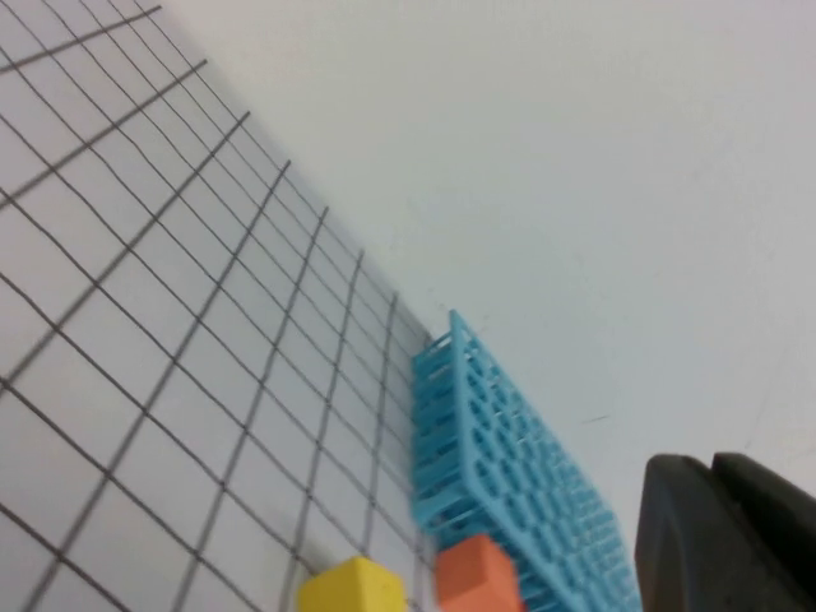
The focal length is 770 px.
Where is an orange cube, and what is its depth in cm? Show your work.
Pixel: (477, 580)
Edge pixels: (436, 573), (514, 573)
Apparent span = 514 - 436 = 78 px
Physical span ~ 4.6 cm
Distance from the camera = focal length * physical span / apparent span = 770 * 4.6 / 78 = 45.4 cm
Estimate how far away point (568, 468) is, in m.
0.667
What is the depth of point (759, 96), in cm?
59.5
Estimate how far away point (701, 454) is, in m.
0.757
